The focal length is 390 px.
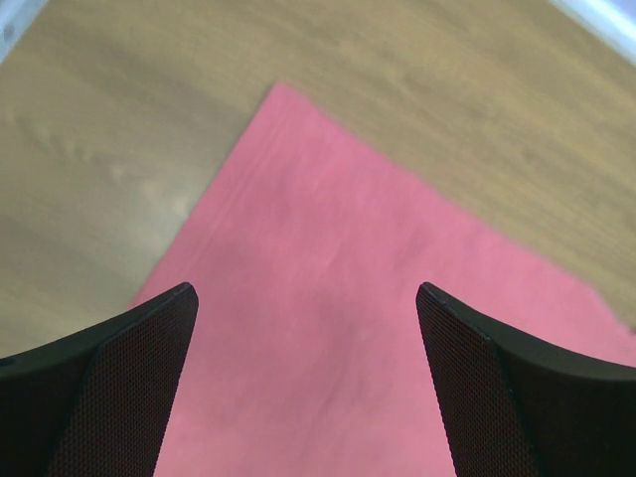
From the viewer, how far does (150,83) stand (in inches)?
10.30

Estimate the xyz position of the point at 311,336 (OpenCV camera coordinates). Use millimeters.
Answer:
(-6, 65, 273)

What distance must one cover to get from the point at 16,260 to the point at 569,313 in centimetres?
40.6

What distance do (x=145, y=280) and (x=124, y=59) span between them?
0.490ft

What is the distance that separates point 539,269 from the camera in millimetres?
316

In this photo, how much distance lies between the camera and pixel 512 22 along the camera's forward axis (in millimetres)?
327

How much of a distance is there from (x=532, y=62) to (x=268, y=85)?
0.745ft

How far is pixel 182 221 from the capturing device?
0.854 feet

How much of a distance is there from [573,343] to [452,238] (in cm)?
13.9

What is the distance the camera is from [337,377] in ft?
0.90

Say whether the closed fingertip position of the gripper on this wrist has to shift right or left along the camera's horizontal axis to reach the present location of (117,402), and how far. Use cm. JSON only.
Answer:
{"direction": "left", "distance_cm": 4.2}

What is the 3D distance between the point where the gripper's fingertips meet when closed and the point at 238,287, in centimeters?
12.7

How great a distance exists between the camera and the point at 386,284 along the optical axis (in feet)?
0.94

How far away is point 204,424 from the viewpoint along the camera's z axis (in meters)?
0.26

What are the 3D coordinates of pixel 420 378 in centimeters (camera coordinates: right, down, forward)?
(7.5, 10.0, 28.8)

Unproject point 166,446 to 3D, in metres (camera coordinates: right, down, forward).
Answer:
(-0.100, 0.132, 0.249)

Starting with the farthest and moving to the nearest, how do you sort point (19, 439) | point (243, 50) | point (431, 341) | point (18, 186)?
1. point (243, 50)
2. point (18, 186)
3. point (431, 341)
4. point (19, 439)

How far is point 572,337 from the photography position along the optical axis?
0.32m

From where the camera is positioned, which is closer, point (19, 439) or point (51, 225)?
point (19, 439)

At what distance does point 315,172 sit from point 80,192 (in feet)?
0.51

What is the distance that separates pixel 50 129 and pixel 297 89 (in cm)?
16.6

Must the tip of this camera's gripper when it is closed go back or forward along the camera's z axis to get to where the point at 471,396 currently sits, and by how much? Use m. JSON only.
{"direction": "back", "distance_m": 0.053}

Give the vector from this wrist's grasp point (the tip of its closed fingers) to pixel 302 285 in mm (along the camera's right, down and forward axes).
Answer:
(-6, 11, 125)

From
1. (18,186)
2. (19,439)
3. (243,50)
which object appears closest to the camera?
(19,439)

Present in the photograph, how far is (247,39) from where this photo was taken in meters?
0.28

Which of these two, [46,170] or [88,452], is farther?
[46,170]

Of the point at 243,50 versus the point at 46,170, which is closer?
the point at 46,170
